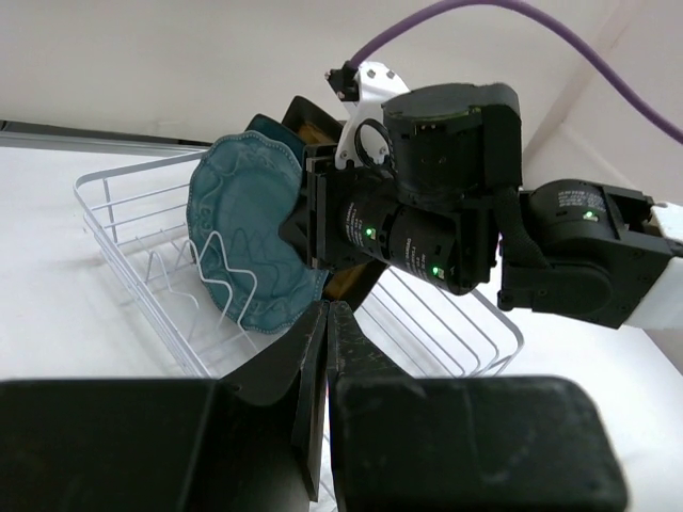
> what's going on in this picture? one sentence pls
A black robot arm with a purple cable reaches toward dishes standing in a white wire rack on a white surface, seen from above a dark gripper.
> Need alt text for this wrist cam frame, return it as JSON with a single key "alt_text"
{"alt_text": "A black robot arm reaching over a white wire rack that holds a teal plate with a scalloped edge, with dark gripper fingers in the foreground."}
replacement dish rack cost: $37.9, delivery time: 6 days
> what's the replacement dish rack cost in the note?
It's listed at $37.9.
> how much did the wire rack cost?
Can't tell the rack's price from the photo.
> If I'm looking through this camera, how far away is the rack at (113, 219) (inches)?
about 20.1 inches
